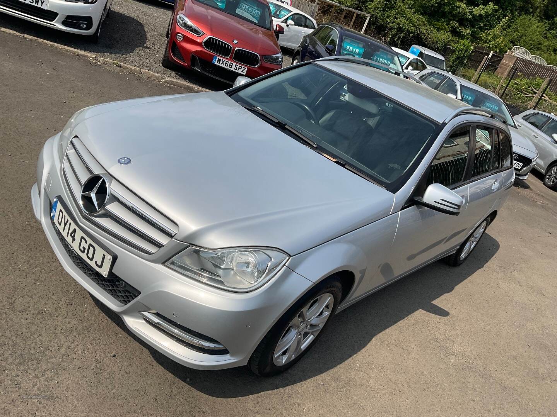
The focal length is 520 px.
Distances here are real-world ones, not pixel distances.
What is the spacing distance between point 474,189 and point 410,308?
1196mm

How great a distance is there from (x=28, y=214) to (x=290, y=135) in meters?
2.07

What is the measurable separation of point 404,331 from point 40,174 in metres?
2.96

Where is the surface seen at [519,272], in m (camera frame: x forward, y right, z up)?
(6.26, 2.92, -0.78)

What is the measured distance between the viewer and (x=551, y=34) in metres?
42.0

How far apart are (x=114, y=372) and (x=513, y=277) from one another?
16.0 ft

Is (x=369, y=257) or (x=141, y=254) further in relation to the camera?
(x=369, y=257)

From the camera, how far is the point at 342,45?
10.8 metres

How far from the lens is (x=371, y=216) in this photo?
3189mm

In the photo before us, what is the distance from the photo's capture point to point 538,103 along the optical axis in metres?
19.5

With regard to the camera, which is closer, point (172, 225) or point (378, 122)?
point (172, 225)

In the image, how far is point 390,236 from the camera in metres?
3.40

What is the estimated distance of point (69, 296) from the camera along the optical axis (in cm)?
329

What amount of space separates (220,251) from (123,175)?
2.28 ft

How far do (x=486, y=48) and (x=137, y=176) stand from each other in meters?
35.2

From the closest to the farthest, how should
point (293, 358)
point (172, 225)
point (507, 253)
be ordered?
1. point (172, 225)
2. point (293, 358)
3. point (507, 253)

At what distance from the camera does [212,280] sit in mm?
2543

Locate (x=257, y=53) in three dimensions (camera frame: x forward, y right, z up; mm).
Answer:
(8461, -351, 2535)

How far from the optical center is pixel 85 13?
26.1 ft

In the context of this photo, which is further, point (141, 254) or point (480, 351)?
point (480, 351)

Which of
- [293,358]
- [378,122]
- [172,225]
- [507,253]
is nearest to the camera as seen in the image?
[172,225]

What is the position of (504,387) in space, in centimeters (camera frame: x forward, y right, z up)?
(396, 173, -138)

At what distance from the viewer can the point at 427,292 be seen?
16.3ft
